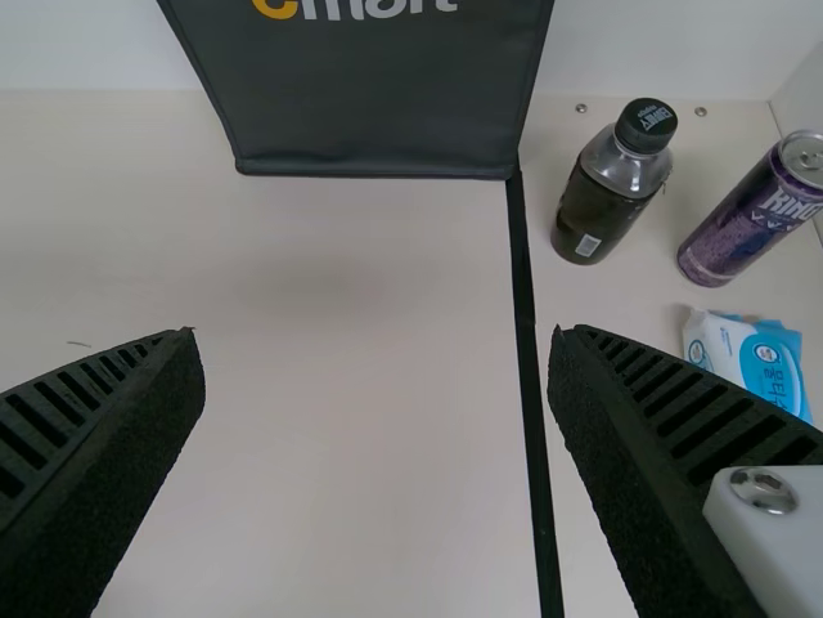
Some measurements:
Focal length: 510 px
An instruction says 'move ___ from the bottle at pixel [624, 166] to reach the wet wipes pack' in the camera's view. Which word would make it wrong, right or left?
left

Reading this photo left to right like a line of text, which comes first, the bottle at pixel [624, 166] or the wet wipes pack?
the bottle

